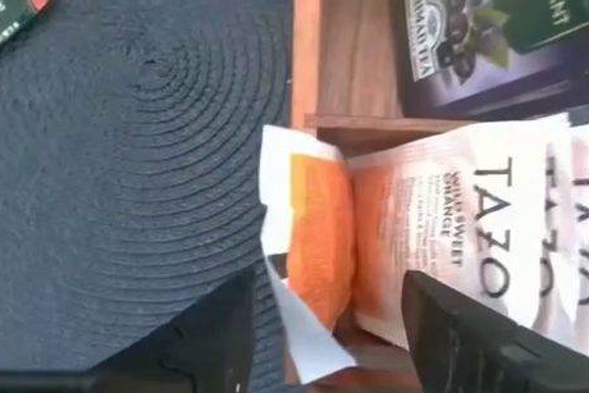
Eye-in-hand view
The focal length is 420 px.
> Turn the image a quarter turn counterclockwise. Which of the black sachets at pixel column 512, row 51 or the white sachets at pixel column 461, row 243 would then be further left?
the black sachets
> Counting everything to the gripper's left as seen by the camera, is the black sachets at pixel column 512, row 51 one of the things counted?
no
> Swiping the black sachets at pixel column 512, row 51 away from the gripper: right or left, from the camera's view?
right
